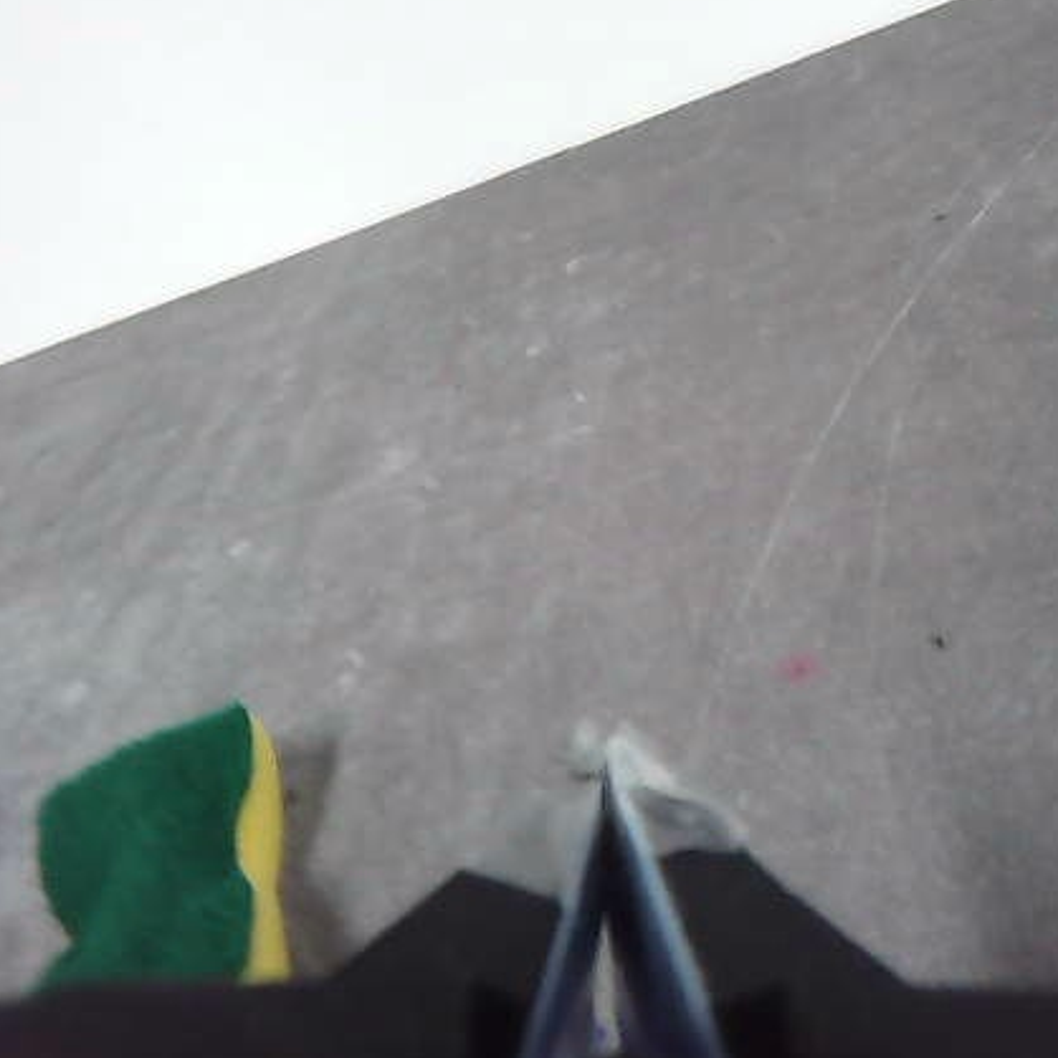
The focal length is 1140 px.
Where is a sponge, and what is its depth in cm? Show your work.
Location: (163, 839)
Endpoints: (38, 847), (281, 842)
Size in pixels = √((281 - 38)² + (847 - 842)²) = 243 px
Actual size ≈ 6.9 cm
Distance from the camera = focal length · actual size / size in pixels = 1140 · 6.9 / 243 = 32.4 cm
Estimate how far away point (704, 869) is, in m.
0.096
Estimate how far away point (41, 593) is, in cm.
52.1
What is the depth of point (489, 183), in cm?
76.3
